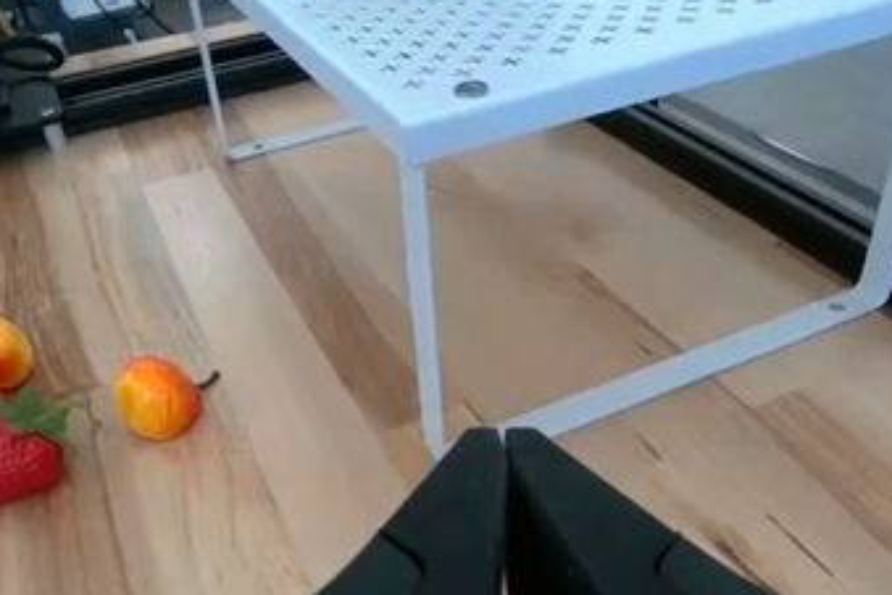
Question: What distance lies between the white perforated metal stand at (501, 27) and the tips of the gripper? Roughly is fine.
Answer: 21 cm

